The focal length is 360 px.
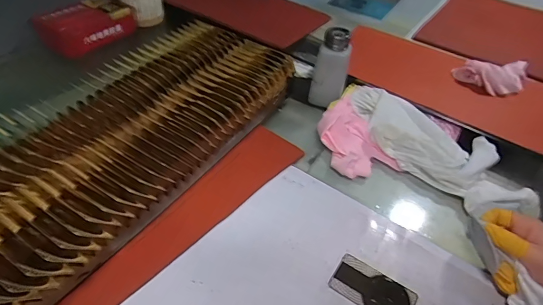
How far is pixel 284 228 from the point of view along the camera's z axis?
1.442ft

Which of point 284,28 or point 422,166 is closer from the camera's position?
point 422,166

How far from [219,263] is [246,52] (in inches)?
11.79

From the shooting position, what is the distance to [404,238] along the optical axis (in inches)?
17.18

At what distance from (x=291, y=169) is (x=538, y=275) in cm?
29.8

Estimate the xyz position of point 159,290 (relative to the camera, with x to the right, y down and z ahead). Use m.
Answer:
(-0.115, 0.142, 0.371)

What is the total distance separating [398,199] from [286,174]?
15.7cm

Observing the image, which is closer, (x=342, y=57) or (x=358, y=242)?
(x=358, y=242)

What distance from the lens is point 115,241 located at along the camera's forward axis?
0.375 meters

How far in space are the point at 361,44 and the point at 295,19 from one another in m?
0.207

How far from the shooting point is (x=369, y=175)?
51.4cm

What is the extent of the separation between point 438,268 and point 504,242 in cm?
7.5

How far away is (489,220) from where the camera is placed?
40.0cm

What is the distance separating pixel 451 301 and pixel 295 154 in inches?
10.56

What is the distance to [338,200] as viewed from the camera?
474mm

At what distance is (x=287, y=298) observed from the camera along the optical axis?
0.378 meters

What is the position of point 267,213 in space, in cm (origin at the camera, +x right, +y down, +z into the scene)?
(-0.5, 7.7, 45.3)

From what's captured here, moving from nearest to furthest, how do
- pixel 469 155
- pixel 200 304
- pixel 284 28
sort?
1. pixel 200 304
2. pixel 469 155
3. pixel 284 28

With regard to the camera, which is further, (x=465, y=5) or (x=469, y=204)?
(x=465, y=5)

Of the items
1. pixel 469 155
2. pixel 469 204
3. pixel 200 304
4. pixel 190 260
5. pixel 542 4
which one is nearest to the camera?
pixel 200 304

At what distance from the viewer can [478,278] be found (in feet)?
1.333

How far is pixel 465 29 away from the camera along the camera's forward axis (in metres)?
0.904

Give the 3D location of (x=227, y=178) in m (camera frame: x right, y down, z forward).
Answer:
(-0.059, 0.035, 0.487)
